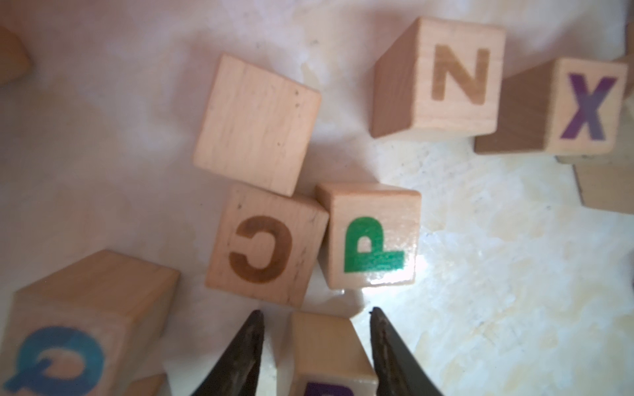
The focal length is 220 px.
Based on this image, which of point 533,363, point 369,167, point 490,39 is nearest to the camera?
point 490,39

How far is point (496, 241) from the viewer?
0.109 m

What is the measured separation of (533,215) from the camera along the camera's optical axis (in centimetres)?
11.1

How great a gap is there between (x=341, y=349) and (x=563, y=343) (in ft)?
0.449

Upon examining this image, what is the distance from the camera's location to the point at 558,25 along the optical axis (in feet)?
0.326

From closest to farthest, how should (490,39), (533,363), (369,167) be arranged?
(490,39) < (369,167) < (533,363)

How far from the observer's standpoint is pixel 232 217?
61 millimetres

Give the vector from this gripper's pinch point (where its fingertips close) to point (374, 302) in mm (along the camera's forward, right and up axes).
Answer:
(8, 29, 3)

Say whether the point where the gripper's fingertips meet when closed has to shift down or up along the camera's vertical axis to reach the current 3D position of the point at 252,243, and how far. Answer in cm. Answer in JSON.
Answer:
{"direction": "up", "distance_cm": 3.7}

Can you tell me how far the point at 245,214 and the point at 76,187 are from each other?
7.0 centimetres

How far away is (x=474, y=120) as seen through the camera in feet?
0.225

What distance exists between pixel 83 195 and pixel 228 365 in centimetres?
7.7

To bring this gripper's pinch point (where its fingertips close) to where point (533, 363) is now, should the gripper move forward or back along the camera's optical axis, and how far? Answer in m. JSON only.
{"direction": "forward", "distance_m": 0.027}

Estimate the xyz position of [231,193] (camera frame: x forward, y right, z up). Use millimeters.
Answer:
(60, -22, 0)

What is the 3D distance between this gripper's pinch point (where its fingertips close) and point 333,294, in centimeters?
1.3

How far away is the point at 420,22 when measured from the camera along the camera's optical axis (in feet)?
0.207

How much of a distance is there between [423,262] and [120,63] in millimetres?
143

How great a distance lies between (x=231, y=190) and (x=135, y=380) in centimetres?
9.3

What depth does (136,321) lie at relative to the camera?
0.064 metres

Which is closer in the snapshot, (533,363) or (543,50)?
(543,50)

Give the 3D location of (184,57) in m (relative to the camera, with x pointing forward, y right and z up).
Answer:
(0.080, -0.046, 0.046)

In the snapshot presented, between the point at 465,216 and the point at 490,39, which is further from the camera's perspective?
the point at 465,216

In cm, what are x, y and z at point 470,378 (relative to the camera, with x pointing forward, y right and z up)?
(11.7, 8.3, -9.2)

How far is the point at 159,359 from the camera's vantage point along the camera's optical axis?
92 millimetres

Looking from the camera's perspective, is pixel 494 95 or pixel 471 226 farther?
pixel 471 226

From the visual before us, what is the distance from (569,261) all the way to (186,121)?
196 mm

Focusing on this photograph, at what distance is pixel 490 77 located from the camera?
68mm
